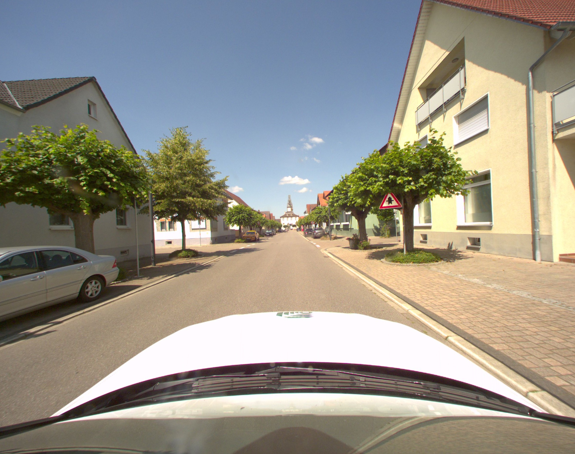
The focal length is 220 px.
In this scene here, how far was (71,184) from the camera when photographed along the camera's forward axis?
6.70 meters

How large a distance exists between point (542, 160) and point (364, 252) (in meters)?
7.62

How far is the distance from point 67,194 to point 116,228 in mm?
6639

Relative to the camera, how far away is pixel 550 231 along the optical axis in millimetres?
6509

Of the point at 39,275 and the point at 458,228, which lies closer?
the point at 39,275

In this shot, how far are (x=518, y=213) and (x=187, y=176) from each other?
14639 millimetres

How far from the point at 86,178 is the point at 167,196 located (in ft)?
20.9

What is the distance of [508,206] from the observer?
7689 millimetres

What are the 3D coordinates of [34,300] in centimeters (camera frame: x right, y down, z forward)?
(-483, 139, 430)

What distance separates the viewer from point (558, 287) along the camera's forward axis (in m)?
4.39

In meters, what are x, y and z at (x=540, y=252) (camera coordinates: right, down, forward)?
(7.85, 0.78, 6.69)

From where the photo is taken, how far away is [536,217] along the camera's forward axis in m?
6.74

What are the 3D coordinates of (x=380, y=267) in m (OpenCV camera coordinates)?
(3.37, 1.46, 7.89)

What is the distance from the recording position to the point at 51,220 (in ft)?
31.1

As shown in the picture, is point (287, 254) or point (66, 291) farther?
point (287, 254)

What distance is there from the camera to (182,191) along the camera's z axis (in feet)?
42.3

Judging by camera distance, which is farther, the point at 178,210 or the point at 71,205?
the point at 178,210

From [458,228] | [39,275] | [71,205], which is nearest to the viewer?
[39,275]

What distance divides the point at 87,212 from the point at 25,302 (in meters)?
4.21

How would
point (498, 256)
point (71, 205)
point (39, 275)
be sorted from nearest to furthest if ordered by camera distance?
point (39, 275) → point (71, 205) → point (498, 256)

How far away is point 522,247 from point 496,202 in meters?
1.82

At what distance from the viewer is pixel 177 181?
40.9ft

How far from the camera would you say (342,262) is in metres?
9.80
